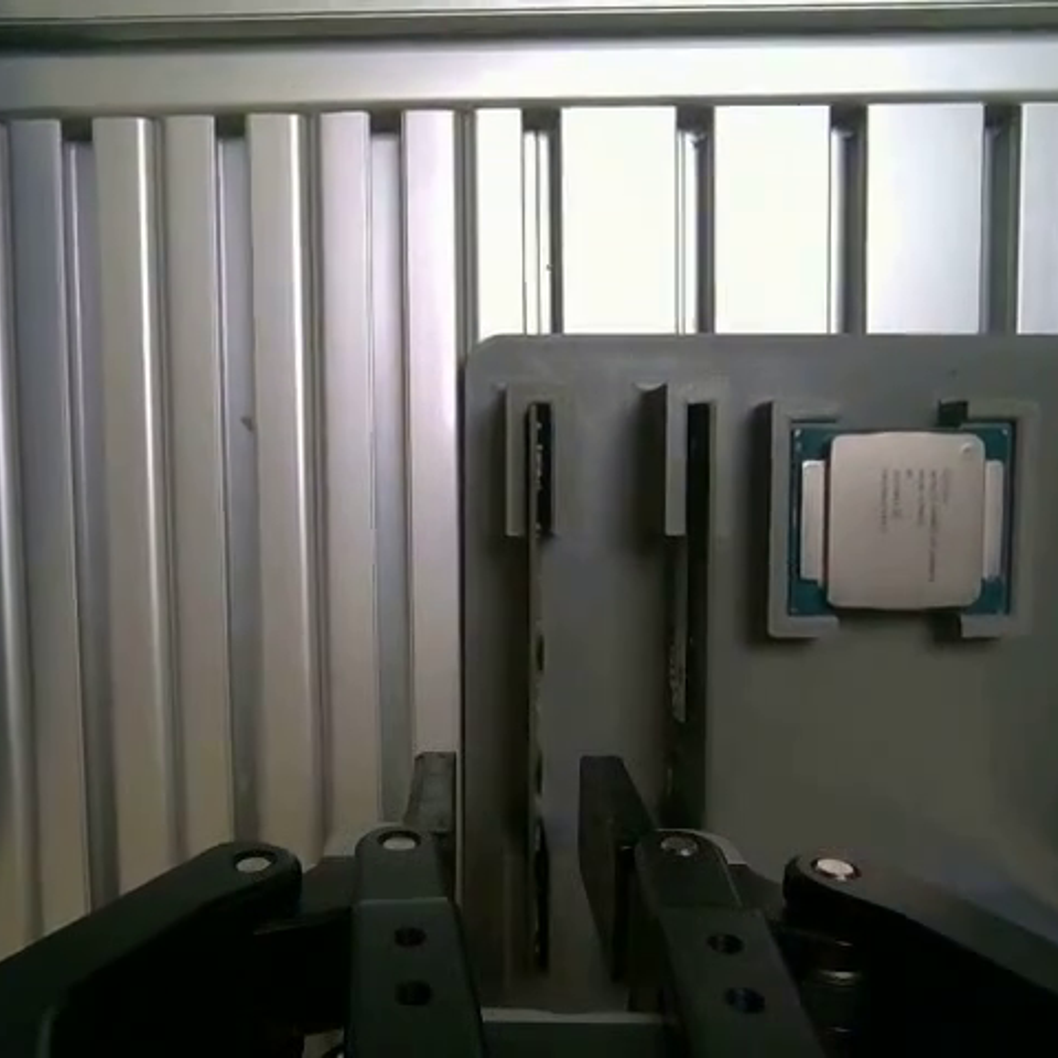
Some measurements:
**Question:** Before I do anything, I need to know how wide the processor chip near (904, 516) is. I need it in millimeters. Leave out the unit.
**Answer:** 39

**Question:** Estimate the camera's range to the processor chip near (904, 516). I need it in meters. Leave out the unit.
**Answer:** 0.20

